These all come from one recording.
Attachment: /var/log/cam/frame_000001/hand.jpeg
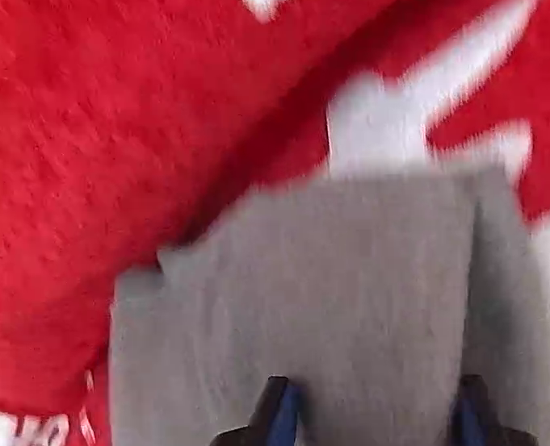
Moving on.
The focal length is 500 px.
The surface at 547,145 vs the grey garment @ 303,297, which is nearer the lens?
the surface at 547,145
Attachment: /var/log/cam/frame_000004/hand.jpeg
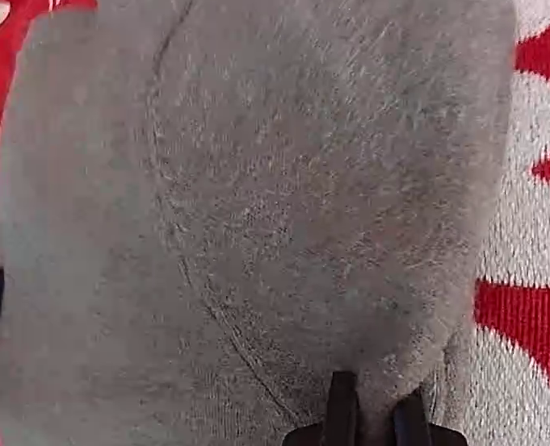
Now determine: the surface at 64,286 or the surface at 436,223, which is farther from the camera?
the surface at 64,286
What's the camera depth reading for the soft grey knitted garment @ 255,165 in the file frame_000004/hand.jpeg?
12.9 cm
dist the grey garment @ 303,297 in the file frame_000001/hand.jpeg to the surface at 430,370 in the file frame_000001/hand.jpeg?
5.3 cm
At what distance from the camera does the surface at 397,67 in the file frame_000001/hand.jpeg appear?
18.9 cm
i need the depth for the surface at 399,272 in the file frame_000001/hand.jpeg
13.2 cm
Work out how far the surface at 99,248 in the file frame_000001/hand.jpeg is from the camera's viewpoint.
27.1 cm
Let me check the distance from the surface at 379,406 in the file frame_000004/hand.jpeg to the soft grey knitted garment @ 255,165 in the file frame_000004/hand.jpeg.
6.7 cm
